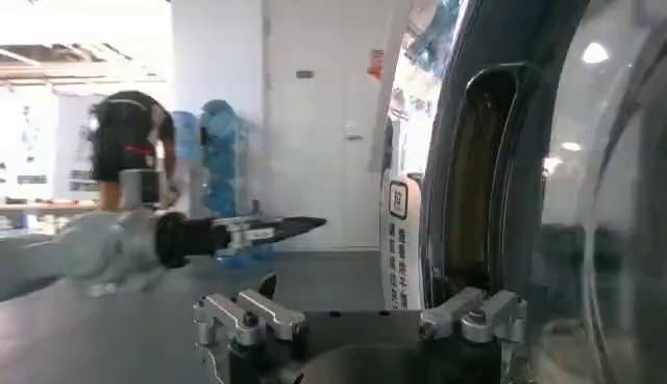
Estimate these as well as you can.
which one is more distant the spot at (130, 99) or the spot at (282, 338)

My answer is the spot at (130, 99).

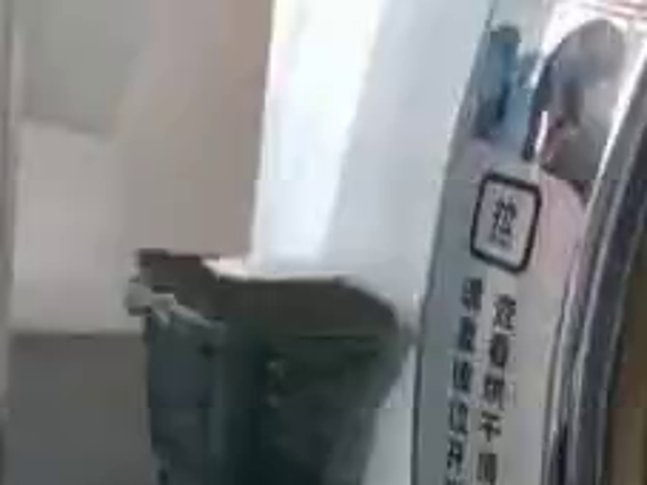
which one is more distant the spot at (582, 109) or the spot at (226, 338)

My answer is the spot at (226, 338).

